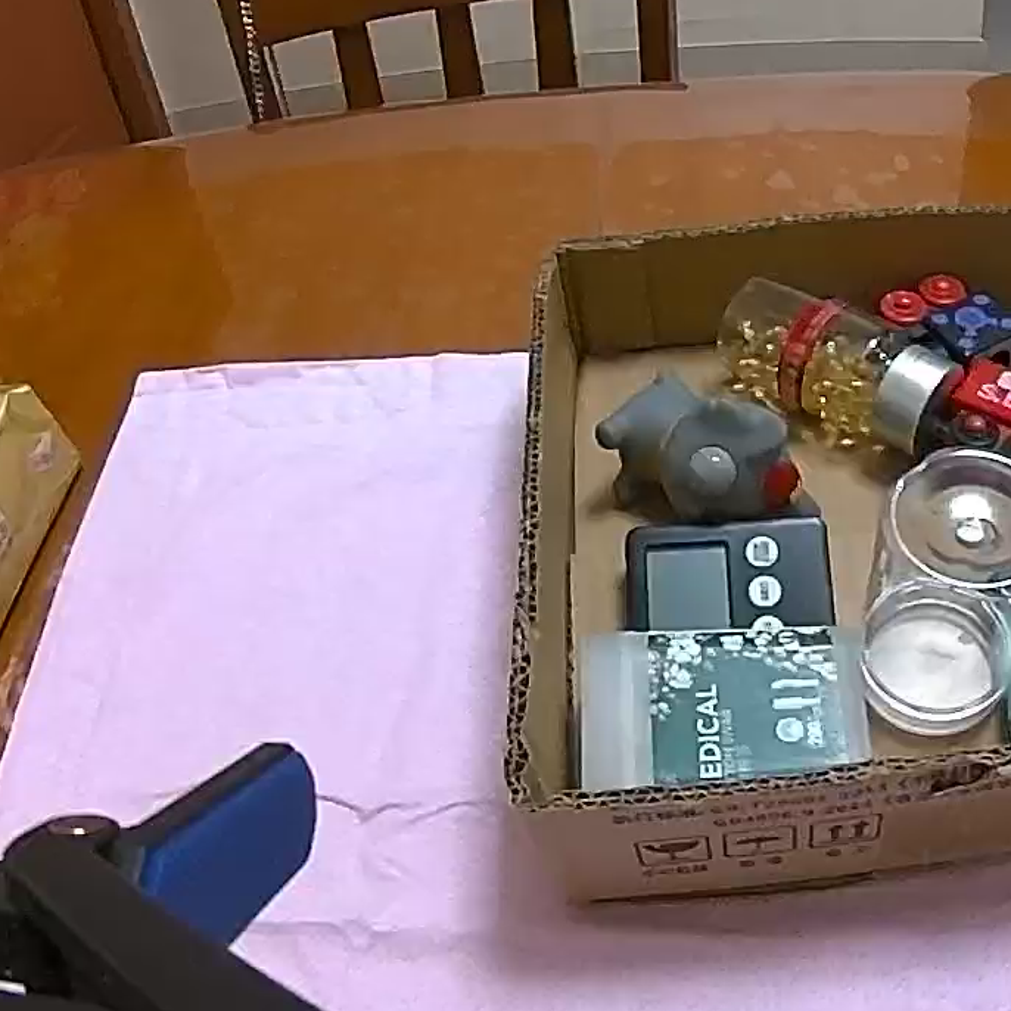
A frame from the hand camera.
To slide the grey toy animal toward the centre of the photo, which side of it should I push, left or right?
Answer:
right
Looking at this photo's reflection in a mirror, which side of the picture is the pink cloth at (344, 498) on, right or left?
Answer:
right
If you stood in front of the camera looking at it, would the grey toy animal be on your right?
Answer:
no
